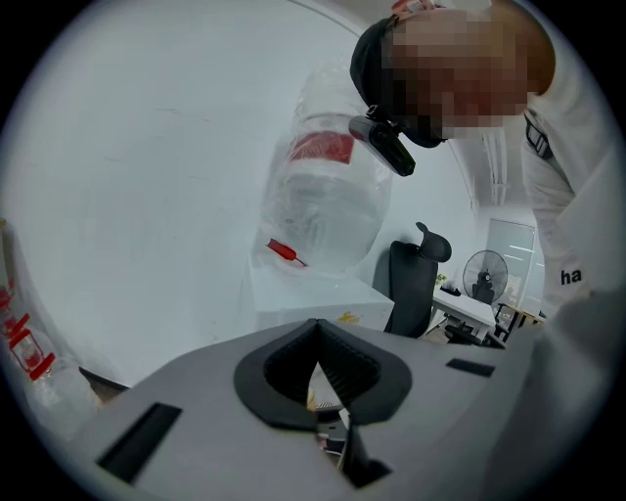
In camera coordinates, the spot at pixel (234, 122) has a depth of 0.30 meters.
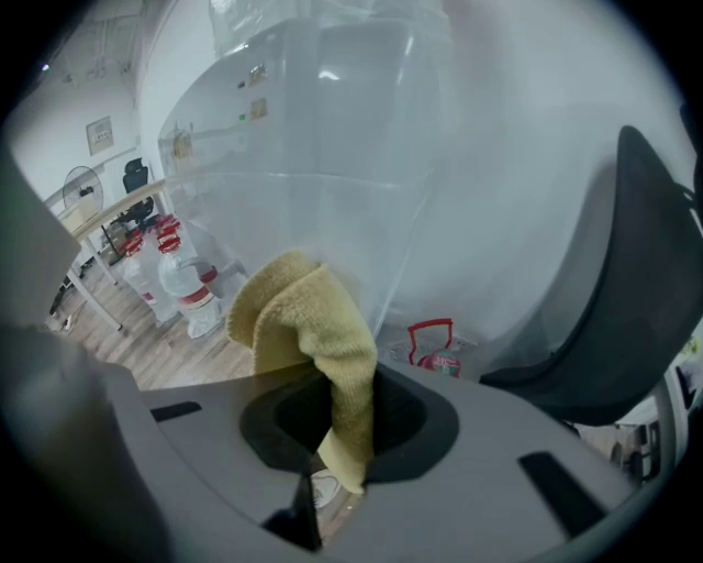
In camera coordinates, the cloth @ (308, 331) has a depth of 0.08 meters.
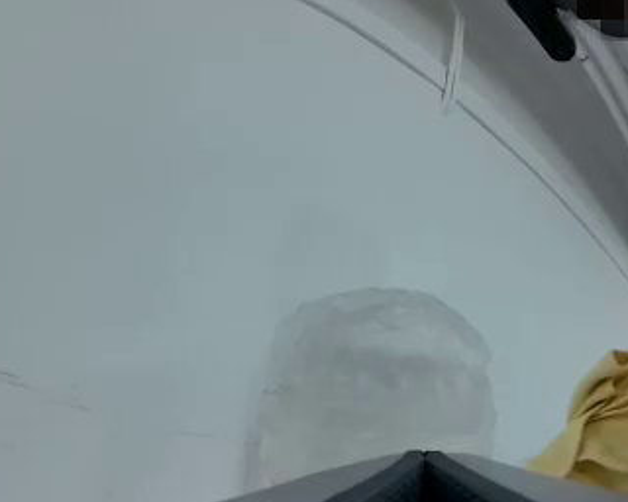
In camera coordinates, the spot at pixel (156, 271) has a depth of 0.40 meters.
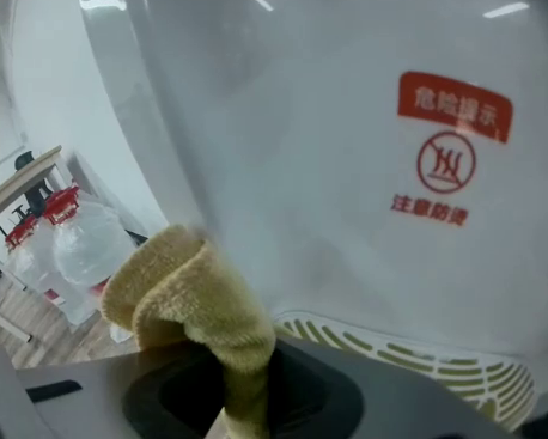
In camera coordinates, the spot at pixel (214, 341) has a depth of 0.07 meters.
